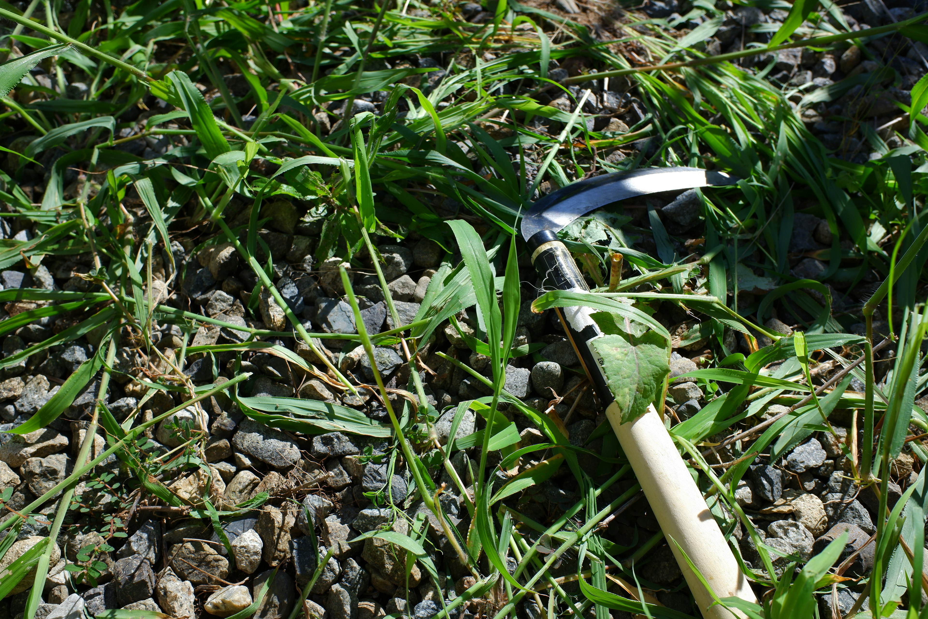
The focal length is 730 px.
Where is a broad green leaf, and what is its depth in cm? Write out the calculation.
Pixel: (311, 416)
Edges: (238, 403), (391, 429)
Span in pixels = √((391 - 238)² + (429 - 403)²) = 155 px
Real span ≈ 9.1 cm
Depth = focal length · real span / span in pixels = 730 · 9.1 / 155 = 42.9 cm
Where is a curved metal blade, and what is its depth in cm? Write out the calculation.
Pixel: (612, 191)
Edges: (523, 217), (737, 178)
Span in pixels = √((737 - 523)² + (217 - 178)²) = 218 px
Real span ≈ 14.7 cm
Depth = focal length · real span / span in pixels = 730 · 14.7 / 218 = 49.2 cm
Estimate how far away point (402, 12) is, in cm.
58.8
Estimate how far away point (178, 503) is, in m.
0.409
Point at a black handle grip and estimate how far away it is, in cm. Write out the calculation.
Pixel: (571, 317)
Edges: (541, 232), (608, 403)
Span in pixels = √((608 - 541)² + (403 - 232)²) = 184 px
Real span ≈ 10.9 cm
Depth = focal length · real span / span in pixels = 730 · 10.9 / 184 = 43.2 cm
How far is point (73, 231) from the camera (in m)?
0.489
